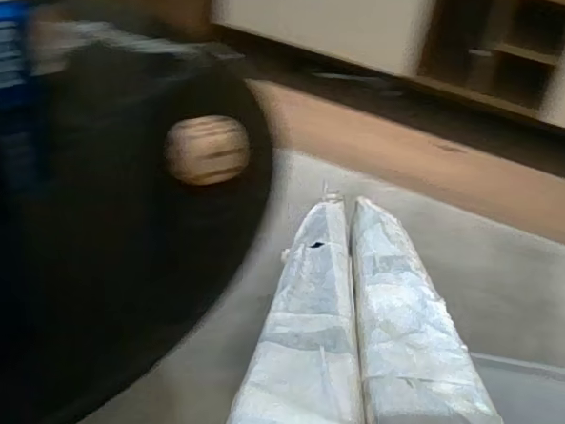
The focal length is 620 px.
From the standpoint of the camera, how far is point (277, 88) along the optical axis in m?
1.817

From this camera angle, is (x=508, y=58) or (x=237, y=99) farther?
(x=508, y=58)

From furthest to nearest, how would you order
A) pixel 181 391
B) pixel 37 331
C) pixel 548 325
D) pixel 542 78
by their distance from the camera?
pixel 542 78, pixel 548 325, pixel 181 391, pixel 37 331

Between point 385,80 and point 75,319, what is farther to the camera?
point 385,80

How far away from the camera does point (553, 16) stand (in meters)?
1.535

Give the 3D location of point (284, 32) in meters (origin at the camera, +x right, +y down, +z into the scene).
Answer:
(0.007, -0.512, 1.795)

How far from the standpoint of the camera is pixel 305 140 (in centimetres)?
158.9

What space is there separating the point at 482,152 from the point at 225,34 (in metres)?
0.875

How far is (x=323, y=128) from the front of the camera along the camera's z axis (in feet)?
5.446

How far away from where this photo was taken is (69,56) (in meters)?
0.807

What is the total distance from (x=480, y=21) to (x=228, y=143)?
4.007 ft

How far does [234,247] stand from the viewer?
1.729 feet

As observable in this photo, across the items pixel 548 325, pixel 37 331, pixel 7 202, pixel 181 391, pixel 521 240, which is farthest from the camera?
pixel 521 240

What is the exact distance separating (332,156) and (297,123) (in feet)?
0.592

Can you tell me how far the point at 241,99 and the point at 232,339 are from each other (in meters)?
0.441

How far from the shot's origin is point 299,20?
69.10 inches

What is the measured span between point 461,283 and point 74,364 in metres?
0.934

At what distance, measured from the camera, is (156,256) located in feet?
1.683

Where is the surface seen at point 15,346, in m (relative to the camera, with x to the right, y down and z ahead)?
(-0.183, 0.093, 0.418)

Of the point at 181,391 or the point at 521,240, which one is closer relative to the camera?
the point at 181,391

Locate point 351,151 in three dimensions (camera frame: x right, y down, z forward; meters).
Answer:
(0.176, -0.153, 1.572)

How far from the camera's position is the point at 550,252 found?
51.84 inches

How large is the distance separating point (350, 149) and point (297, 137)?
0.138m
